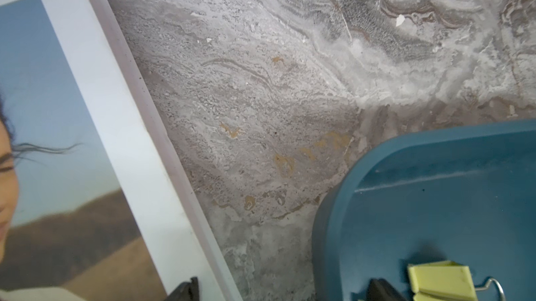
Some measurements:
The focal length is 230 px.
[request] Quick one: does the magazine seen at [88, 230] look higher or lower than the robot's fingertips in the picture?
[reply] higher
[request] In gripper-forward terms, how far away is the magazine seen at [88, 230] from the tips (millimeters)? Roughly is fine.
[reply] 8
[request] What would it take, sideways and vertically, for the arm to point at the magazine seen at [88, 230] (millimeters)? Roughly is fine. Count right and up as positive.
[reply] -81, +20
